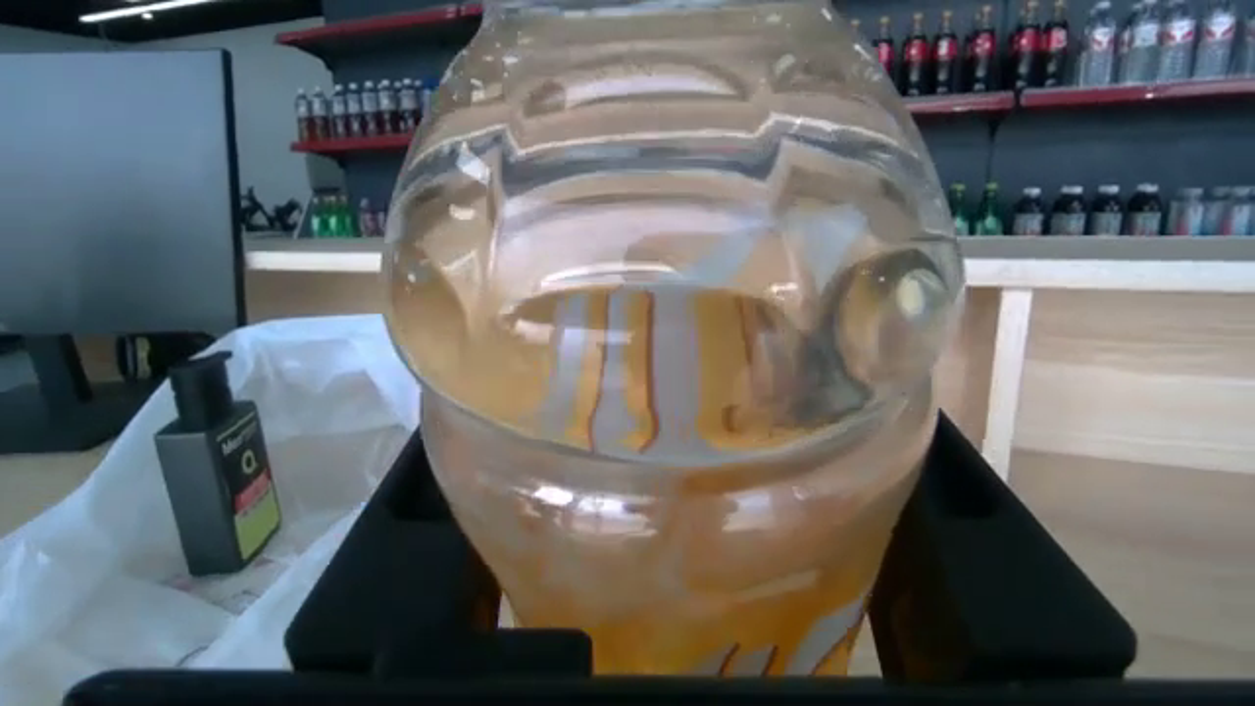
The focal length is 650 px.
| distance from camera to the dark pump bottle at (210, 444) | 41.5 cm. |
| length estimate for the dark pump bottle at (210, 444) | 14.3 cm. |
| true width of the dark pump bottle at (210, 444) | 6.5 cm. |
